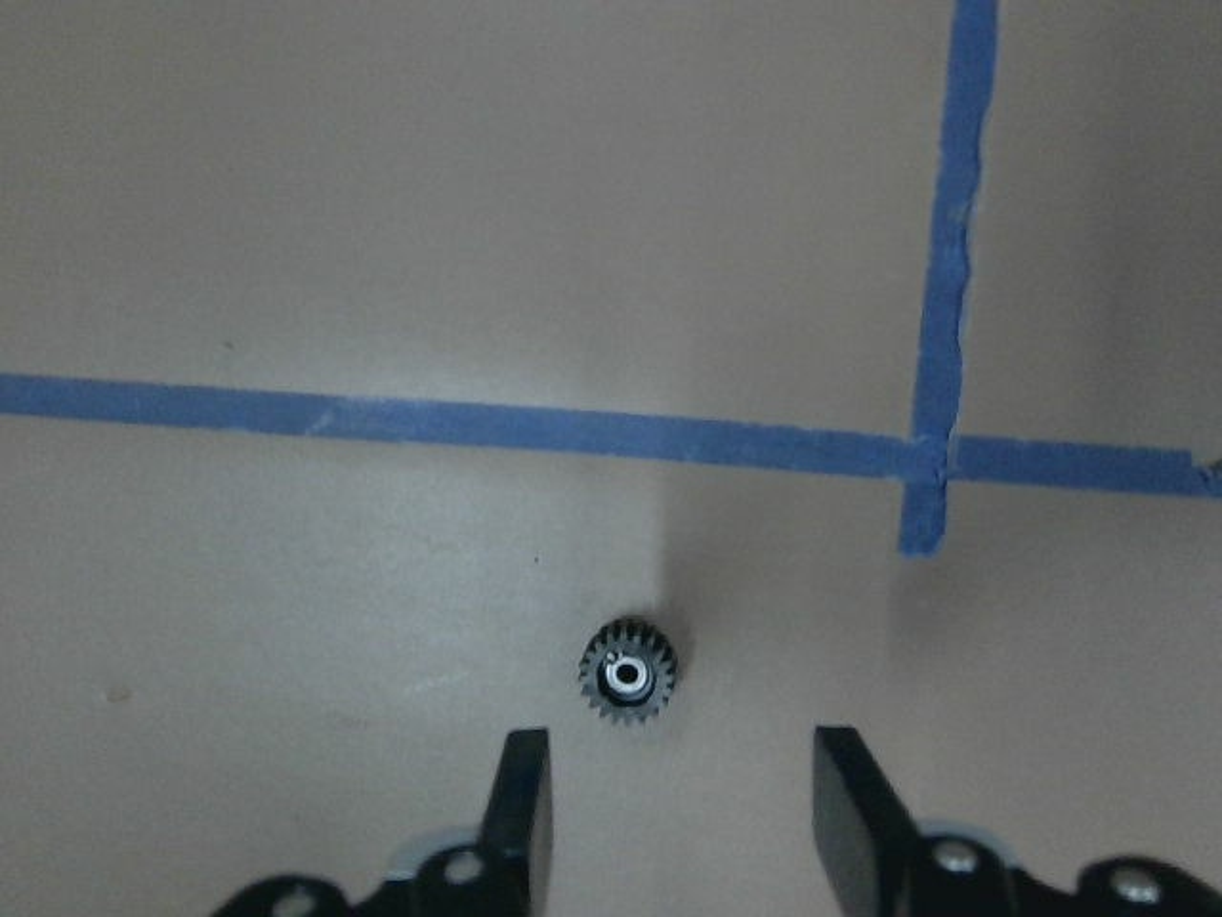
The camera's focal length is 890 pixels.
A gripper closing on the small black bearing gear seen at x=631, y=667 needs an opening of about 0.023 meters.
